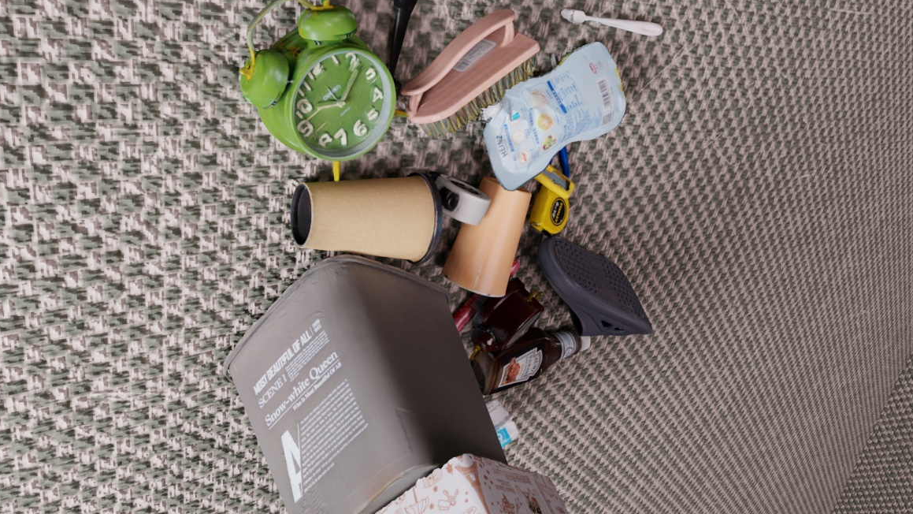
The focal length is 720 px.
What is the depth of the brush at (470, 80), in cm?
71.0
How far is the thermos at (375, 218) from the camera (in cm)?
70.2
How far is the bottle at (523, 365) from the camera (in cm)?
100.6
